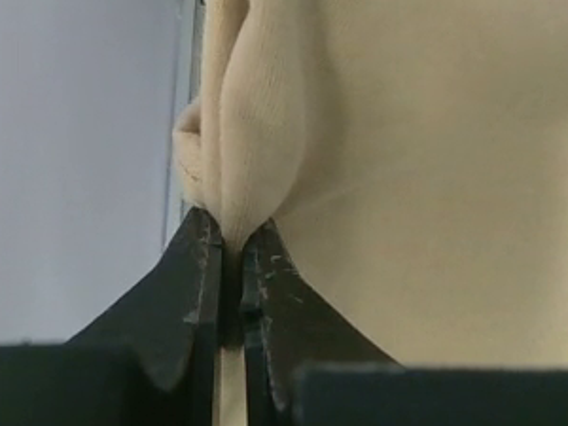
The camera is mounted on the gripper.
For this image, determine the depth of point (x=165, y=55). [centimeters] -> approximately 41.3 centimeters
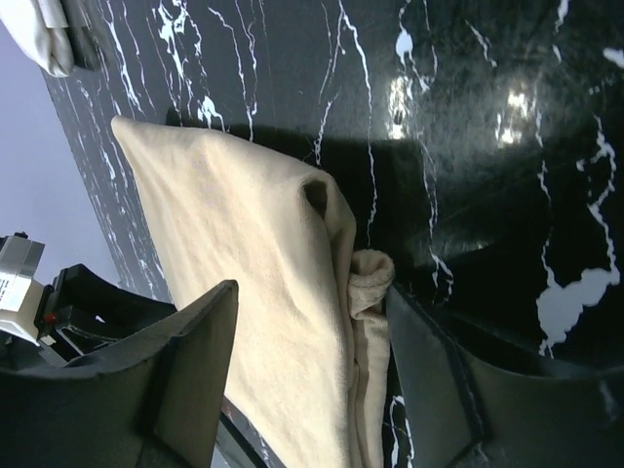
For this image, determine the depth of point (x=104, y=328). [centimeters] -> approximately 31.2 centimeters
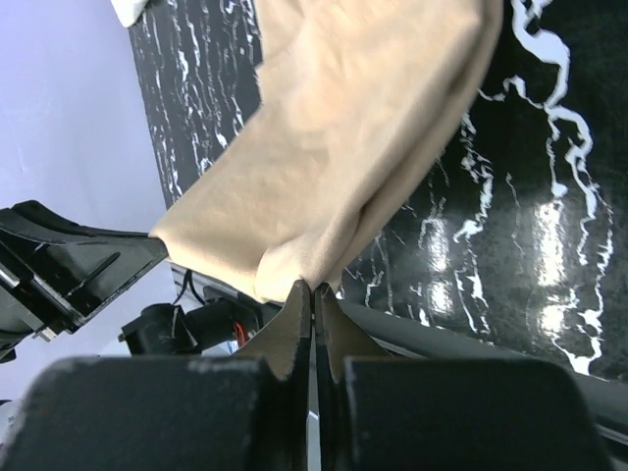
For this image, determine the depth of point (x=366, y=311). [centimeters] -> approximately 34.7 centimeters
